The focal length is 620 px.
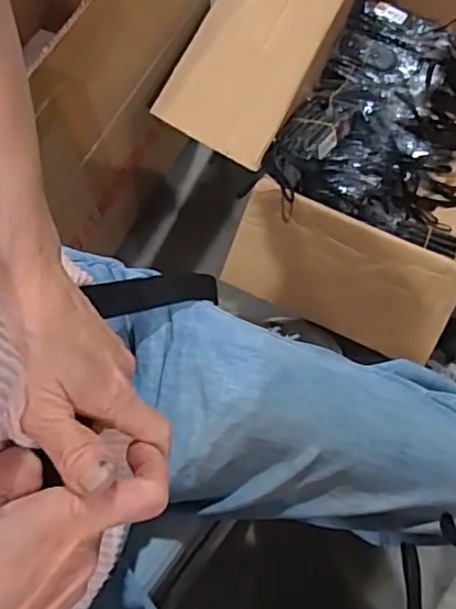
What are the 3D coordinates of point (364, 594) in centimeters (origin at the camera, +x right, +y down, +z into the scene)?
(17.5, 35.9, 79.2)

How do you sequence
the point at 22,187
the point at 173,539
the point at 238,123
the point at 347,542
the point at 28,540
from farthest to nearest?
the point at 347,542 → the point at 238,123 → the point at 173,539 → the point at 22,187 → the point at 28,540

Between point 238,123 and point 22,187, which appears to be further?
point 238,123

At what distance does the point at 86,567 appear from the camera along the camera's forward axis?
28.8 centimetres

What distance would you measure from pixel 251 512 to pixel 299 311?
33.5 cm

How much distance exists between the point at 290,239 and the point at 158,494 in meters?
0.51

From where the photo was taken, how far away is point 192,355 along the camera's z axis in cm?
46.6

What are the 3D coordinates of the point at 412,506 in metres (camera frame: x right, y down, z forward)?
(0.148, 0.157, 0.491)

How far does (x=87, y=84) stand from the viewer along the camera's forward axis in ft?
2.26

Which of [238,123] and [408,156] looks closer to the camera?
[238,123]

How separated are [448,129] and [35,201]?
33.38 inches

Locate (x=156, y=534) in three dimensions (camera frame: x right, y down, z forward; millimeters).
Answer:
(-56, 190, 541)

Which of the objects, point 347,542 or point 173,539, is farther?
point 347,542

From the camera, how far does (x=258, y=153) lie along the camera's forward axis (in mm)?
755

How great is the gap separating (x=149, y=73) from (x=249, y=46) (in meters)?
0.13

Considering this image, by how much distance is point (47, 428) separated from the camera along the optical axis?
28.2cm

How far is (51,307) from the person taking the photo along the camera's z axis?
0.30 metres

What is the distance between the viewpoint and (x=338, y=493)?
0.50 meters

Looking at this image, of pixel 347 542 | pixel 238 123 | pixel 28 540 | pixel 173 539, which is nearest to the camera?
pixel 28 540

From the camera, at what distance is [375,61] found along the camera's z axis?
3.035 ft

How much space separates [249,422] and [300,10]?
1.856 feet

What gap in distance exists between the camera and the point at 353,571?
2.669 feet

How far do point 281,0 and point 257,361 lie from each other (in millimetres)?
538
